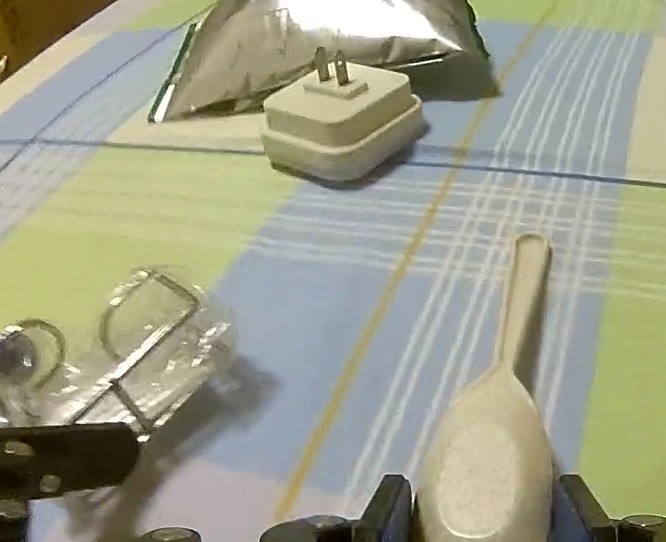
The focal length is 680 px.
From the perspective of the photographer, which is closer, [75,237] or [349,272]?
[349,272]

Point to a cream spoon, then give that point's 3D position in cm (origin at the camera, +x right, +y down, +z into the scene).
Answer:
[484, 500], at (2.8, 4.4, 12.6)

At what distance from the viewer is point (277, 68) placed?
1.159 feet

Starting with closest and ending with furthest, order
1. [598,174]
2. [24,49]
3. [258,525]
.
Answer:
[258,525] < [598,174] < [24,49]

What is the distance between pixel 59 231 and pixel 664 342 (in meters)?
0.272

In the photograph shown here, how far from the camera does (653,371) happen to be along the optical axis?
190 mm

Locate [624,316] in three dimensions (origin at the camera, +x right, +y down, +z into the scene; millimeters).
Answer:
(94, 14, 211)

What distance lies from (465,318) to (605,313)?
46 millimetres

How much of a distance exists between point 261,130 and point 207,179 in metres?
0.045

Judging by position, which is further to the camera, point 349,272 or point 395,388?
point 349,272

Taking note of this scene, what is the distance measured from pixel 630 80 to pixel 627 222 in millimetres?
128

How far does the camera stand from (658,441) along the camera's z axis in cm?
17.1

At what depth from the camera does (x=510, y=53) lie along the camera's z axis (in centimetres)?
37.8

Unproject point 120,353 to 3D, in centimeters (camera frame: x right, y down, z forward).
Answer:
(-6.3, 2.3, 19.4)

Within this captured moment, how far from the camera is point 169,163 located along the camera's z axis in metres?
0.349

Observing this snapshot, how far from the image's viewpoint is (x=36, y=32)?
1122 mm

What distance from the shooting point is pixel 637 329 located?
20.5 cm

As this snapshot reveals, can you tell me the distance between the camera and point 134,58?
0.486 meters
